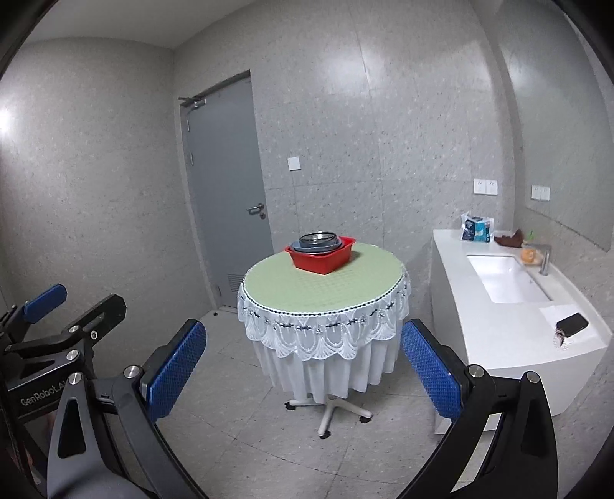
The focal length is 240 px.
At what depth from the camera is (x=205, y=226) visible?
7.060ft

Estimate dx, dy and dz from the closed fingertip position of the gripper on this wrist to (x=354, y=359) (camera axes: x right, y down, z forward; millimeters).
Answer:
(160, 303, 545)

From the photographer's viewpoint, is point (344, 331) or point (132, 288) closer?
point (344, 331)

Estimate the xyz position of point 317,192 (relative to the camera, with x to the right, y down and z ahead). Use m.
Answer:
(0.099, -0.396, 1.578)

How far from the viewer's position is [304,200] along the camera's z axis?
5.351ft

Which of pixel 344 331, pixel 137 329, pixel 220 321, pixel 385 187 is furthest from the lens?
pixel 220 321

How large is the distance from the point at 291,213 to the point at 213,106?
1214 mm

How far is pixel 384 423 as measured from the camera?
98.0 cm

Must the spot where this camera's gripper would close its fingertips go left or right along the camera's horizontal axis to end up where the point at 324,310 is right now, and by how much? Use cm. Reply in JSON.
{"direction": "right", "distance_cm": 5.9}

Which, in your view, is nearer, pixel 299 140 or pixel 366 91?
pixel 366 91

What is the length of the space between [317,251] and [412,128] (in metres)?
1.042

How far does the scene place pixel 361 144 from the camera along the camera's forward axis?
4.468 ft

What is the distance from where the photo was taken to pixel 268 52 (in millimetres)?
1330

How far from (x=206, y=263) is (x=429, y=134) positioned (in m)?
2.254

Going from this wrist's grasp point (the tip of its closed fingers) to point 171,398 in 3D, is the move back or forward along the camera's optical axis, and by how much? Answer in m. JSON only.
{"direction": "back", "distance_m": 0.054}

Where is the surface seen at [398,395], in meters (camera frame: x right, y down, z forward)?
(0.570, 0.869, 1.137)

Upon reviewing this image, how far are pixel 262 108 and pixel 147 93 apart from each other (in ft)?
3.930

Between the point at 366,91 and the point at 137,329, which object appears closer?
the point at 366,91

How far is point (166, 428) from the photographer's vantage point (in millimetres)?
996

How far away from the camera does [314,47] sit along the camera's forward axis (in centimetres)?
120.8

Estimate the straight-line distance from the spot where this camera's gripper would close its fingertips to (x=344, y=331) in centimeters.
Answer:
54.1

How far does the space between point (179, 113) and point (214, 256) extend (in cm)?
148.3

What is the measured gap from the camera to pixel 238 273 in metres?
2.183

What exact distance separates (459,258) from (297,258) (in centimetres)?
74.8

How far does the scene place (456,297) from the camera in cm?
67.4

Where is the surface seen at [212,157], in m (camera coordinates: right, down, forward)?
(-0.790, -0.813, 1.860)

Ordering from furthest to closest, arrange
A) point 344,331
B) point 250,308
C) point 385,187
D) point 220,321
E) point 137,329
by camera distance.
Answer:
point 220,321 → point 137,329 → point 385,187 → point 250,308 → point 344,331
